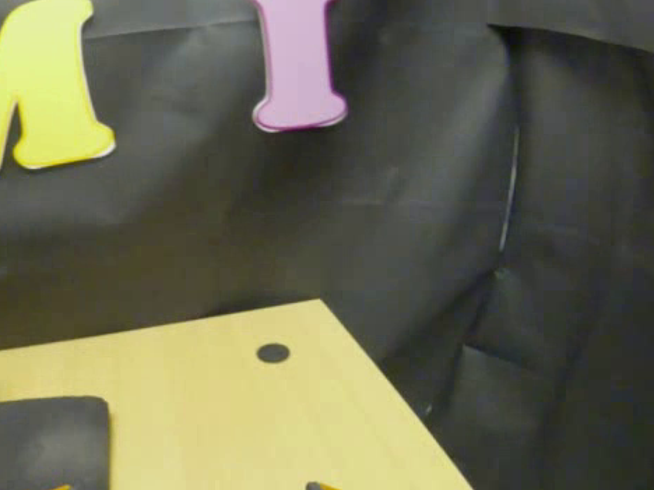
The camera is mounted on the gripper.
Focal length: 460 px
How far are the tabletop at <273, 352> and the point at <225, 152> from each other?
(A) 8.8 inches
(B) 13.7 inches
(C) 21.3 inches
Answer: B
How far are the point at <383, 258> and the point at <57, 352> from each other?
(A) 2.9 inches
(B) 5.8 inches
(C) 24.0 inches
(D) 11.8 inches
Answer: C
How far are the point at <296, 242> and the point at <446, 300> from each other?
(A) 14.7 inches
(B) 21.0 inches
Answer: A
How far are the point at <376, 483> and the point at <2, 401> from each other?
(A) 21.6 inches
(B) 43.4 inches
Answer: A
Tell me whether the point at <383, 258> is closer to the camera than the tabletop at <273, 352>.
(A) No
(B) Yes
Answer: A
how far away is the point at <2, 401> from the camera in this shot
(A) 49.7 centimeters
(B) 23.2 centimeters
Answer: A
